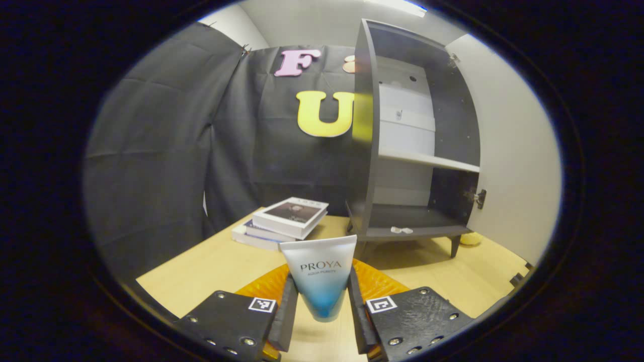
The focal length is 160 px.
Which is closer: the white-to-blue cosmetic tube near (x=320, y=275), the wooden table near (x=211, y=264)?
white-to-blue cosmetic tube
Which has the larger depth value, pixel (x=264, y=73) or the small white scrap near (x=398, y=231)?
pixel (x=264, y=73)
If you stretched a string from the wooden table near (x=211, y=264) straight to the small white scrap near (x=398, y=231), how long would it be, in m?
0.492
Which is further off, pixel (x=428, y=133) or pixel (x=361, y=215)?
pixel (x=428, y=133)
